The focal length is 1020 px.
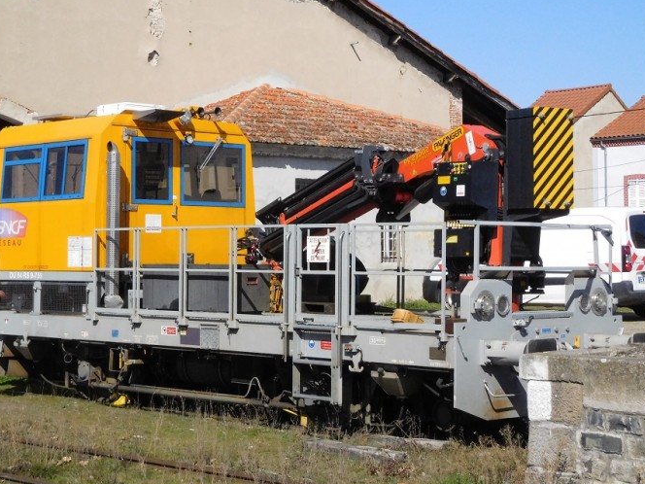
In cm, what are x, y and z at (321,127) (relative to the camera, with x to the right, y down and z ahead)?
(-3, -226, 2011)

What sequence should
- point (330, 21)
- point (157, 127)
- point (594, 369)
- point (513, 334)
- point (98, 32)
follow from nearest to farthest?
1. point (594, 369)
2. point (513, 334)
3. point (157, 127)
4. point (98, 32)
5. point (330, 21)

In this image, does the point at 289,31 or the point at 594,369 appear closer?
the point at 594,369

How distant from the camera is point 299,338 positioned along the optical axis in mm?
9860

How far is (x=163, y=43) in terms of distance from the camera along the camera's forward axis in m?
19.5

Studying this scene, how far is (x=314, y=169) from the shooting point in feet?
65.2

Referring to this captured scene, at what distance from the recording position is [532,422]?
7.29 metres

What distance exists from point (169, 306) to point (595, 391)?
18.4 feet

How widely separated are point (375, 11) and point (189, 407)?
495 inches

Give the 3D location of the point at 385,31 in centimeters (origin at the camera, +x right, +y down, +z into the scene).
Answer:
(139, -467, 2253)

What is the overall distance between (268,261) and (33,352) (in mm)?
3425

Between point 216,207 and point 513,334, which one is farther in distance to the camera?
point 216,207

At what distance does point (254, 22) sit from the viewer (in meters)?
21.0

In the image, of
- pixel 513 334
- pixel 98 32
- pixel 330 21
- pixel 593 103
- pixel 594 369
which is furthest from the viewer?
pixel 593 103

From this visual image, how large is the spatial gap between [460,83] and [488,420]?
15716 millimetres

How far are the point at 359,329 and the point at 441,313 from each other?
1036 millimetres

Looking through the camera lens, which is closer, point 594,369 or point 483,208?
point 594,369

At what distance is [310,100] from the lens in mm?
21231

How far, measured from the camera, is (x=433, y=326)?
8.87 m

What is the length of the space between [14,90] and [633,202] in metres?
32.7

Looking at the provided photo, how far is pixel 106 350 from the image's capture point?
12.1 meters

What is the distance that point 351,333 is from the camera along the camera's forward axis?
30.9ft

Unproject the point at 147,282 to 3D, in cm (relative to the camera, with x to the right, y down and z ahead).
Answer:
(-198, 45, 1144)
